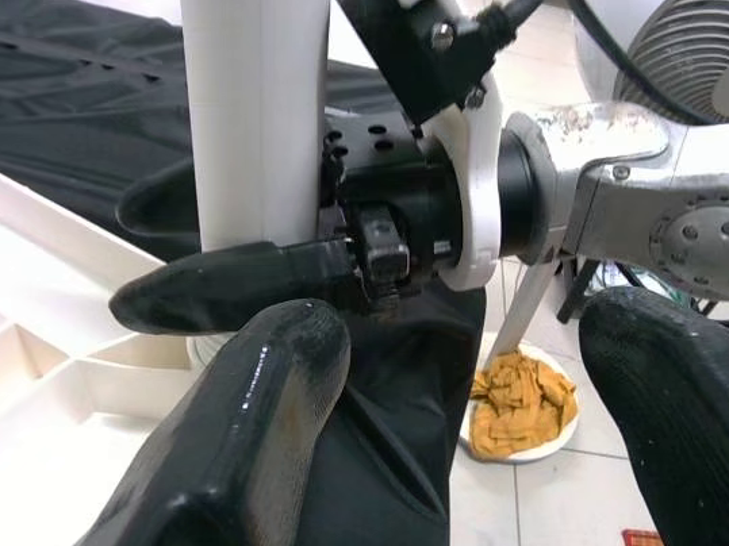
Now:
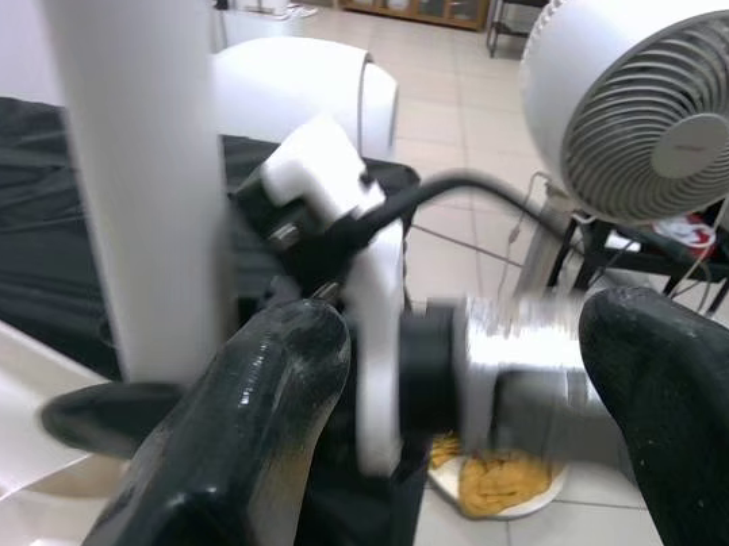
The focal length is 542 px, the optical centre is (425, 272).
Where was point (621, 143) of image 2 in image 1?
[679, 76]
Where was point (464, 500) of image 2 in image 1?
[474, 443]
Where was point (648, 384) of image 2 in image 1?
on the gripper
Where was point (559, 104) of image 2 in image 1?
[617, 30]
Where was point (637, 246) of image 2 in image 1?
hidden
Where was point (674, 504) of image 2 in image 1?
on the gripper
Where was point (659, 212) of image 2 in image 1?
hidden
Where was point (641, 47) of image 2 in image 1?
out of view
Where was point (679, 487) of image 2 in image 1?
on the gripper
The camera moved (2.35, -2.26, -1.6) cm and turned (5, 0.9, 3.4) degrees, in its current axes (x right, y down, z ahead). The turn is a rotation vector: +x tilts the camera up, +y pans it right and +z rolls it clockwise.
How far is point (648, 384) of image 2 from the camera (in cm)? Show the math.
Match in image 1: it moves with the camera, so can't triangulate
Depth by eye: about 8.0 cm
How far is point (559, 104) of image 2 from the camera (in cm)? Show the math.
Match in image 1: (617, 30)
Lens distortion: small
Without the rotation = (617, 30) rotated by (-5, -0.9, -3.4) degrees = (588, 76)
Shift in x = 588 - 559 = 29 px
Pixels from centre = 588 - 425 = 163 px
Depth = (focal length * move right - pixels from centre * move ahead) / shift = (542 * 2.35 - 163 * (-1.6)) / 29 = (1273.7 - (-260.8)) / 29 = 1534.5 / 29 = 52.9 cm
